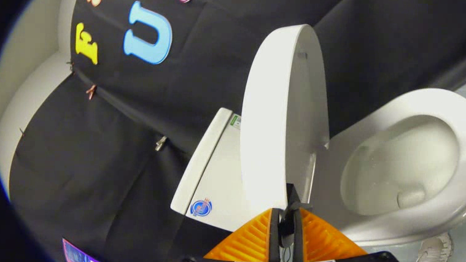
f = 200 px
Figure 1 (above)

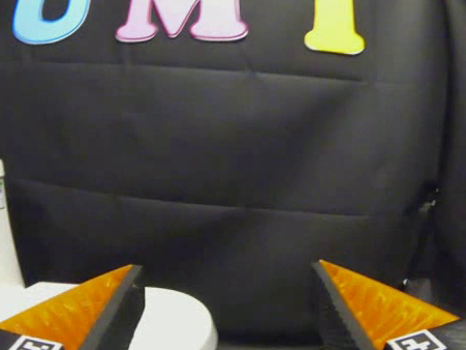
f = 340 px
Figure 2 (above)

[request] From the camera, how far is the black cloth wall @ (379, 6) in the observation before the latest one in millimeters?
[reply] Depth: 369 millimetres.
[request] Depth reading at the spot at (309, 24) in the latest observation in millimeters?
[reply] Roughly 811 millimetres.
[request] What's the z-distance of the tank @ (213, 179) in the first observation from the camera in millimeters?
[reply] It's 482 millimetres away.
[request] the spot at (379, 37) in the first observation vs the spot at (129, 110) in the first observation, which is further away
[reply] The spot at (129, 110) in the first observation is more distant.
